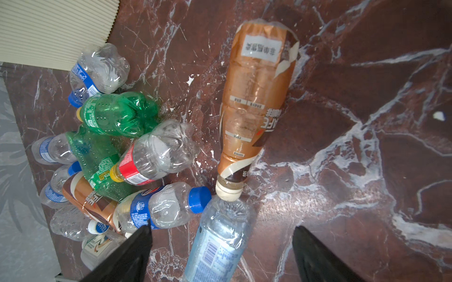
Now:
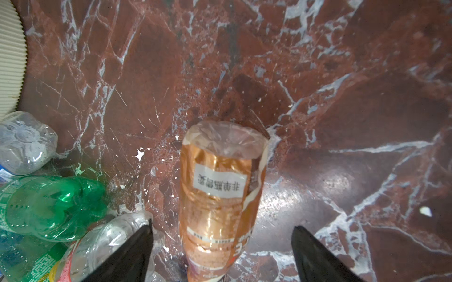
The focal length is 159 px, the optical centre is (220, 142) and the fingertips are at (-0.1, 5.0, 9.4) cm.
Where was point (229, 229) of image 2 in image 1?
[262, 94]
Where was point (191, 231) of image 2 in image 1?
[233, 97]
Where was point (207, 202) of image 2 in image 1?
[249, 65]
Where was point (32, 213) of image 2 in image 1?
[113, 106]
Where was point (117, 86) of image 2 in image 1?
[181, 25]
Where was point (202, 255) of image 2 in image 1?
[237, 120]
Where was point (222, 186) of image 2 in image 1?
[263, 49]
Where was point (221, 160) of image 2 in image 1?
[265, 28]
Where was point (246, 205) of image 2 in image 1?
[277, 75]
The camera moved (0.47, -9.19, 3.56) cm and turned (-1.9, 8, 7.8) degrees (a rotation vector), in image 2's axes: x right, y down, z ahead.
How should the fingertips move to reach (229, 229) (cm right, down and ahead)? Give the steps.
In image 1: (262, 94)
Lens distortion: small
Without the rotation = (262, 94) rotated by (1.9, -8, -7.8) degrees = (232, 86)
Disparity in y = 86 - 229 = -143 px
Pixels from centre = 86 - 142 = -56 px
Depth = (focal length * move down - pixels from centre * move ahead) / disparity = (159 * (-9.19) - (-56) * 3.56) / (-143) = (-1461.21 - (-199.36)) / (-143) = -1261.85 / (-143) = 8.8 cm
Right of the camera: about 0.5 cm
Down from the camera: about 4.6 cm
From the fingertips = (right, down, depth) - fingertips = (0.5, 4.6, 8.8) - (-0.1, 5.0, 9.4) = (0.6, -0.4, -0.6) cm
Is that point where the fingertips would close? yes
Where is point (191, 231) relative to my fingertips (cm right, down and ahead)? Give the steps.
In image 1: (233, 97)
Lens distortion: small
Without the rotation = (233, 97) rotated by (1.9, -8, -7.8) degrees = (204, 91)
Disparity in y = 91 - 231 = -140 px
Pixels from centre = 91 - 142 = -51 px
Depth = (focal length * move down - pixels from centre * move ahead) / disparity = (159 * (-9.19) - (-51) * 3.56) / (-140) = (-1461.21 - (-181.56)) / (-140) = -1279.65 / (-140) = 9.1 cm
Right of the camera: about -1.6 cm
Down from the camera: about 4.8 cm
From the fingertips = (right, down, depth) - fingertips = (-1.6, 4.8, 9.1) - (-0.1, 5.0, 9.4) = (-1.5, -0.2, -0.3) cm
Is that point where the fingertips would close? yes
